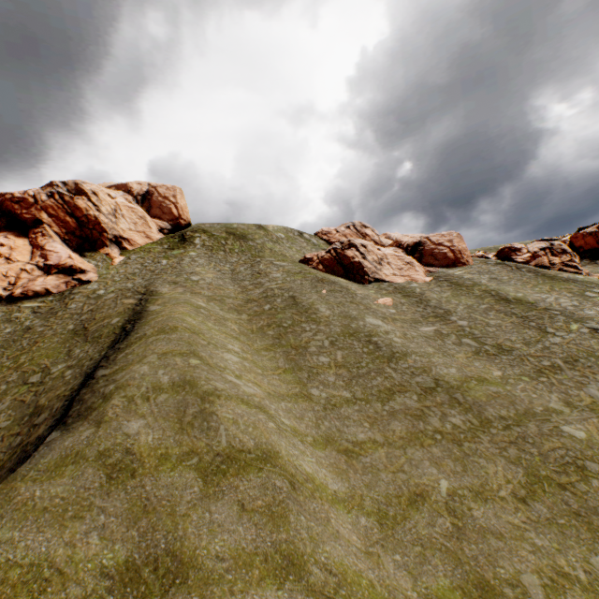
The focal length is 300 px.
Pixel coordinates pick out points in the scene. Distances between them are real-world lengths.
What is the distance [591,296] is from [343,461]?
1295 inches

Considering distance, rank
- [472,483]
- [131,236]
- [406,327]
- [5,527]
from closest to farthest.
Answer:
[5,527] → [472,483] → [406,327] → [131,236]

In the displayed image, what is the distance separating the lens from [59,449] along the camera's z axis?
37.3ft

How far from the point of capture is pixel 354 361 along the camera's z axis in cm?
2234

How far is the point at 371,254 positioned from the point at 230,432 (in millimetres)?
36059

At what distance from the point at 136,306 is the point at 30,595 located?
23309mm

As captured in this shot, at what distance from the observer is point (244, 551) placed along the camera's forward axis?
9.14 metres

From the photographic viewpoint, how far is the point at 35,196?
128ft

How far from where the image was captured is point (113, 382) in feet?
49.8

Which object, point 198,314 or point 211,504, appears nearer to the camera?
point 211,504

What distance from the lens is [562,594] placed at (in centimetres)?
1020

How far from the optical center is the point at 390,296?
35156mm

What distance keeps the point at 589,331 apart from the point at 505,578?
22704mm

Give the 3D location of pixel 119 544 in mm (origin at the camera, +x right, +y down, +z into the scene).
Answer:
(-5358, 7278, 8906)

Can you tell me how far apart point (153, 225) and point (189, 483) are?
47.5 meters

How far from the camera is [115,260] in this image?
40.9 metres

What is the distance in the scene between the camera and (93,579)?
8.13 meters

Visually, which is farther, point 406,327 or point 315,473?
point 406,327

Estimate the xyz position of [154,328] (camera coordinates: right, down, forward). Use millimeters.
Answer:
(-9981, 1970, 20672)

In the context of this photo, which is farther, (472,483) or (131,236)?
(131,236)

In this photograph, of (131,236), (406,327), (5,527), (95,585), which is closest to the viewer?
(95,585)

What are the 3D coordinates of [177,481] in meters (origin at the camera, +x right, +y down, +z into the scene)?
(-4.36, 6.51, 10.70)

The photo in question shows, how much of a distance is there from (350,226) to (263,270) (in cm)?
3297
